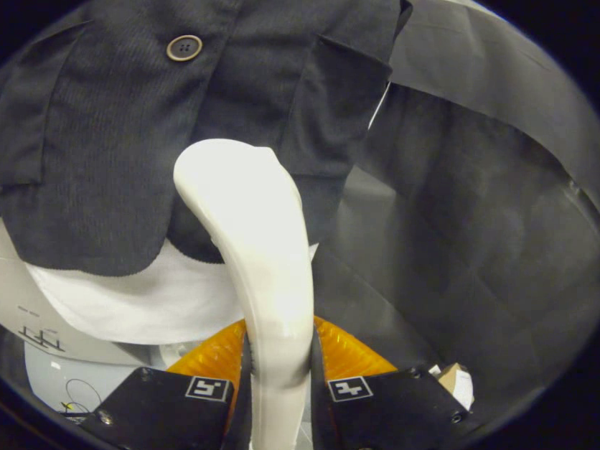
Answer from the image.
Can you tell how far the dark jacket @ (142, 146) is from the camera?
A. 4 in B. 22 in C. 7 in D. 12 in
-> A. 4 in
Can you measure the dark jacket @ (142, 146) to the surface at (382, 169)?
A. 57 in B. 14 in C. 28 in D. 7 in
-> C. 28 in
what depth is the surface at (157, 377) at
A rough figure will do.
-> 2 in
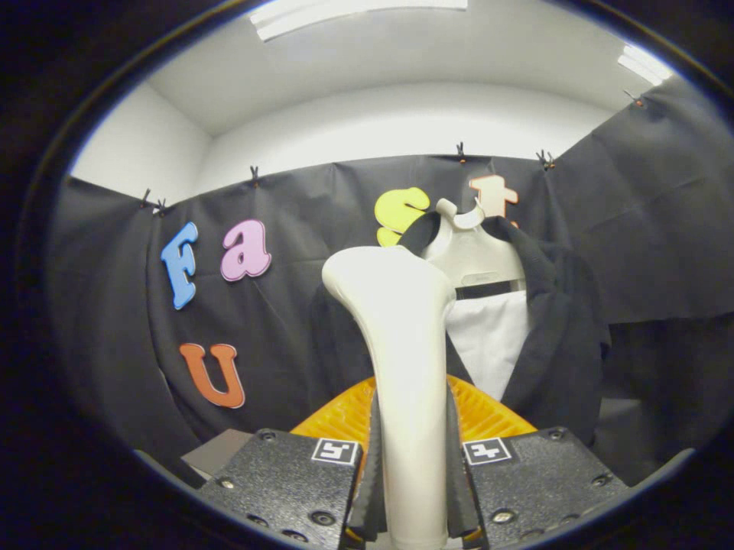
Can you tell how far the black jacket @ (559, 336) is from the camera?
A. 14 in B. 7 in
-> B. 7 in
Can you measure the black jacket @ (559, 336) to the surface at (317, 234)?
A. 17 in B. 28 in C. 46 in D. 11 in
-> B. 28 in
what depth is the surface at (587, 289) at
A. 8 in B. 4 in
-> A. 8 in
